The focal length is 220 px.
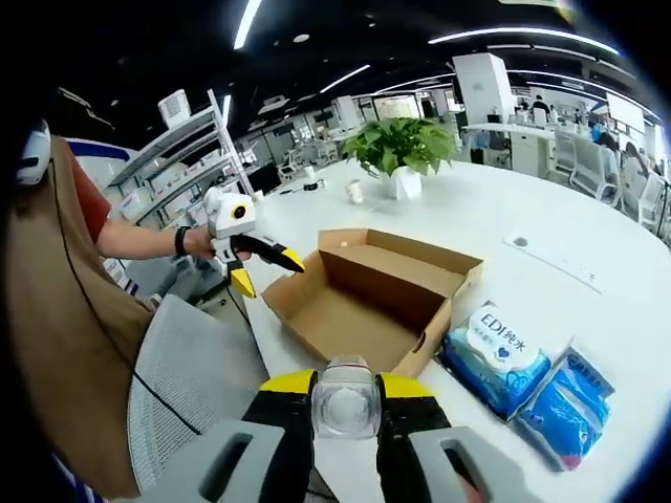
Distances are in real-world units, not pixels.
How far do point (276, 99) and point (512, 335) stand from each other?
629.3cm

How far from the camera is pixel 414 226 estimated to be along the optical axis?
1.925 feet

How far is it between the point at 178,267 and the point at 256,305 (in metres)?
1.965

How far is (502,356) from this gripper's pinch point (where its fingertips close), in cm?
18.6

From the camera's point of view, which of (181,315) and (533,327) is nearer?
(533,327)

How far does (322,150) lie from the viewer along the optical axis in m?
5.164

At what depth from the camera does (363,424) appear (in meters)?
0.073

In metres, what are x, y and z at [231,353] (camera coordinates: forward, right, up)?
(0.340, -0.207, -0.150)

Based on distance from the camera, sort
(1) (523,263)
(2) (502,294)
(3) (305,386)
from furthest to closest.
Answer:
(1) (523,263) > (2) (502,294) > (3) (305,386)

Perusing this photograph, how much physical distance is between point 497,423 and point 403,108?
22.066 ft

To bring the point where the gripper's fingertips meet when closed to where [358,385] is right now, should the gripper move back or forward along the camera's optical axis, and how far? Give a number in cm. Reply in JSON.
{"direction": "back", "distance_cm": 4.8}

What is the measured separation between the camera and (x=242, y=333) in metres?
0.413

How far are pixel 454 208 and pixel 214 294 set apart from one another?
2.388 m

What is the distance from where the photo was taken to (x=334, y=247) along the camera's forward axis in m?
0.478

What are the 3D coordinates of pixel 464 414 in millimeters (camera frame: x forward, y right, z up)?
(209, 151, -184)

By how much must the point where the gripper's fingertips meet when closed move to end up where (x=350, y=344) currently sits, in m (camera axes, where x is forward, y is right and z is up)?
(0.226, -0.004, -0.067)

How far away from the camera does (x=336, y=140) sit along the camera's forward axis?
4879 millimetres

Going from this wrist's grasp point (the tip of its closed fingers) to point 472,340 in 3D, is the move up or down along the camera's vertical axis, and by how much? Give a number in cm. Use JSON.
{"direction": "down", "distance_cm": 3.0}

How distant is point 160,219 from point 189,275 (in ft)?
4.628

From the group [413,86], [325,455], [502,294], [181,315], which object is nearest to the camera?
[325,455]

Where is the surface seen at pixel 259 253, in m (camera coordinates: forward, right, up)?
(0.344, -0.143, 0.028)

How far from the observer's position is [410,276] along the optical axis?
403mm

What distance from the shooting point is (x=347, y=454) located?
213 millimetres

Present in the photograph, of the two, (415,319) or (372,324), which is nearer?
(415,319)

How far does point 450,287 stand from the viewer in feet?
1.180

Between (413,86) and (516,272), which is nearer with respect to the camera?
(516,272)

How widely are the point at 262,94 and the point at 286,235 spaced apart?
203.09 inches
